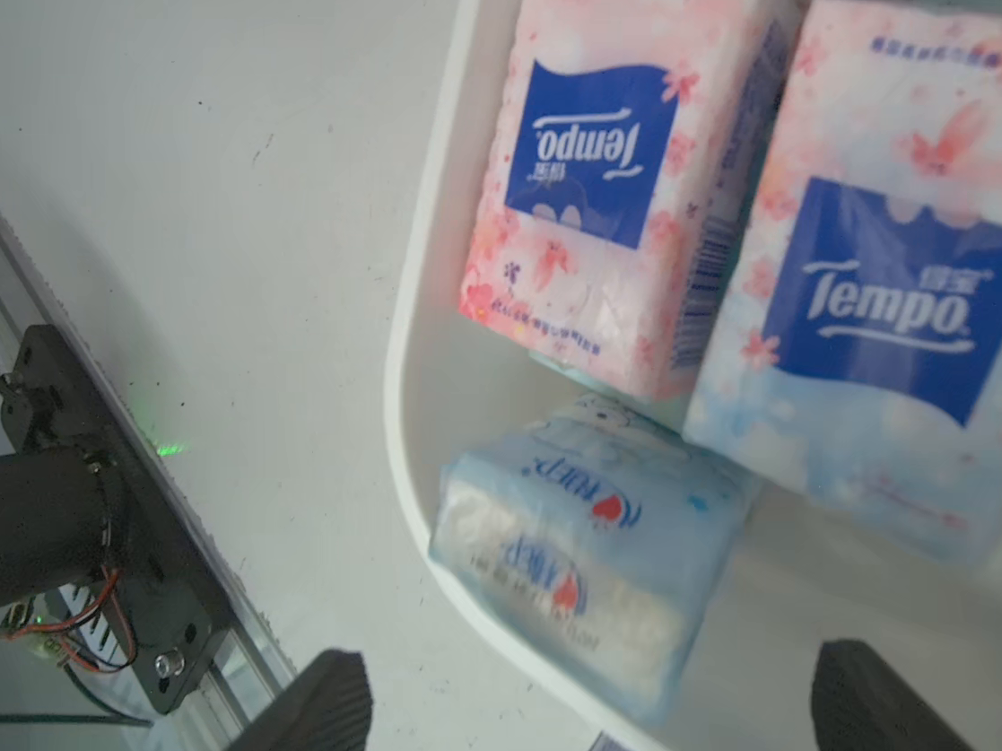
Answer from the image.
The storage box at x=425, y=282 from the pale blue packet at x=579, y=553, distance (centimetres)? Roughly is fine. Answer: Close to 5 centimetres.
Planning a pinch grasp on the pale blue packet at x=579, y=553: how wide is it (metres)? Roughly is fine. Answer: Best guess: 0.05 metres.
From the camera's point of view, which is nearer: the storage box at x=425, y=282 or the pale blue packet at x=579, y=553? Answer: The pale blue packet, by the look of it.
